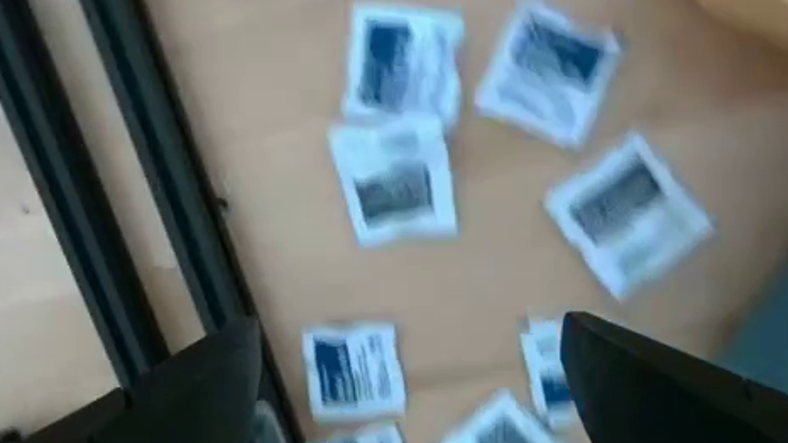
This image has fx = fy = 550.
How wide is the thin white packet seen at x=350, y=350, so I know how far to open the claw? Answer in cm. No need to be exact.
5
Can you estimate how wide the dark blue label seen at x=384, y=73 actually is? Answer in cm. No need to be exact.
2
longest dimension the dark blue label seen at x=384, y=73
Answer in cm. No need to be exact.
3
